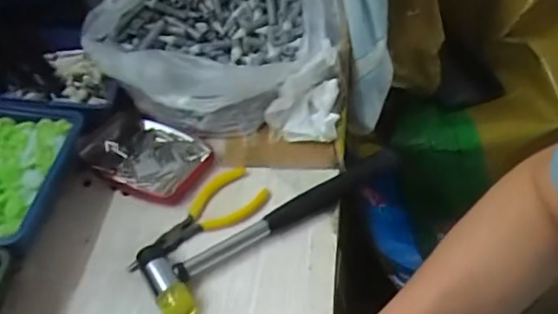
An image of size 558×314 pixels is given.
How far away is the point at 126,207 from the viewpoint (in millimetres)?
469

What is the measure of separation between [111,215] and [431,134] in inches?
14.14

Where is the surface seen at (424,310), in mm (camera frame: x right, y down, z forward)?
(87, 91, 317)

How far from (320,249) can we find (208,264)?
8.8 centimetres

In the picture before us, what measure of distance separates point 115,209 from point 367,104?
259mm

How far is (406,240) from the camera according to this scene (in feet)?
2.601

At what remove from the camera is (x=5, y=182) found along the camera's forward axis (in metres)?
0.426

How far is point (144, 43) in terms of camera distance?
0.537m

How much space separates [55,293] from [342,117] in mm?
276

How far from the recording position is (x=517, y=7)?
0.637m

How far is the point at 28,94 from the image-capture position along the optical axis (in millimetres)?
518

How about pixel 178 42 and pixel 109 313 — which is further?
pixel 178 42

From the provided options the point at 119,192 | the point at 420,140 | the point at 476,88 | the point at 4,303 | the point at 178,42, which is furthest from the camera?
the point at 476,88

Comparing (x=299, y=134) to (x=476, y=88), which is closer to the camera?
(x=299, y=134)

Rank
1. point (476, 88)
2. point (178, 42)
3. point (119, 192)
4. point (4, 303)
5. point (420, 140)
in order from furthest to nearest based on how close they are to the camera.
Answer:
point (476, 88)
point (420, 140)
point (178, 42)
point (119, 192)
point (4, 303)

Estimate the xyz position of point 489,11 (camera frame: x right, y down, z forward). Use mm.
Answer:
(247, -170, 625)

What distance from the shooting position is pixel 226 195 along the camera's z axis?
0.462 m

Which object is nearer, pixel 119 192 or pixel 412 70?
pixel 119 192

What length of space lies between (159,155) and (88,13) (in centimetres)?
18.3

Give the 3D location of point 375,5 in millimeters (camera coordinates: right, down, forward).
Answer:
(94, -148, 520)

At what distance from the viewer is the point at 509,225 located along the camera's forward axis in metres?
0.339

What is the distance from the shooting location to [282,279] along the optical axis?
407 millimetres

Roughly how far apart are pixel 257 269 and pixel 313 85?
17.8 cm
